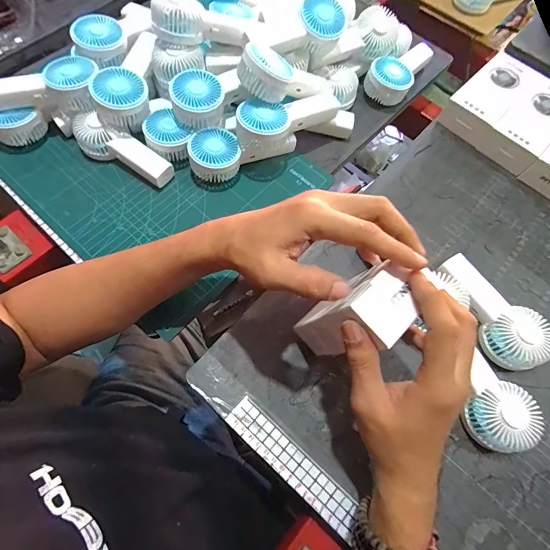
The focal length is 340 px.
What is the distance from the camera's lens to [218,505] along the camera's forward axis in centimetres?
32.5

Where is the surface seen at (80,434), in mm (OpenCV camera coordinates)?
(-156, 128, 270)

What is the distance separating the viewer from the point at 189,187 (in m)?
0.448

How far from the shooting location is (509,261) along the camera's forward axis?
0.440 m

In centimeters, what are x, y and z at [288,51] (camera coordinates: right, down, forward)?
(1.7, -29.1, 45.6)

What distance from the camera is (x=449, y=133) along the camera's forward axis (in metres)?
0.516

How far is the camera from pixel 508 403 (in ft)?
1.093

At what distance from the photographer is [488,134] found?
1.590 feet

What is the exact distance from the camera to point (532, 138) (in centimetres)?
46.8

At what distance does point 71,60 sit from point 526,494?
2.291 feet

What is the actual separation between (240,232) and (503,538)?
37.2cm

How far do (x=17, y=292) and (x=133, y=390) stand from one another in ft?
0.855

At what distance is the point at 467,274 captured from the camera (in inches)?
15.74

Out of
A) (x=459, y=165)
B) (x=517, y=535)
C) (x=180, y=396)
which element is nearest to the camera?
(x=517, y=535)

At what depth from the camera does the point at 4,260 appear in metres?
0.412

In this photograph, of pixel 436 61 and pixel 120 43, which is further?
pixel 436 61

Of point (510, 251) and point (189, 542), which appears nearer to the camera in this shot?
point (189, 542)

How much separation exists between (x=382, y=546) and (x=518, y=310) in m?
0.275

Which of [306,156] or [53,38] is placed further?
[53,38]

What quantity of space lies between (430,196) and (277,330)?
278 millimetres

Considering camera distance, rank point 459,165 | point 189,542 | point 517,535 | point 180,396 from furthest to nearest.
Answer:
point 180,396 > point 459,165 > point 517,535 > point 189,542

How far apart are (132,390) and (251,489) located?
0.812 ft

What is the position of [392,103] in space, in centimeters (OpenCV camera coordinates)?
(17.6, -25.8, 52.7)
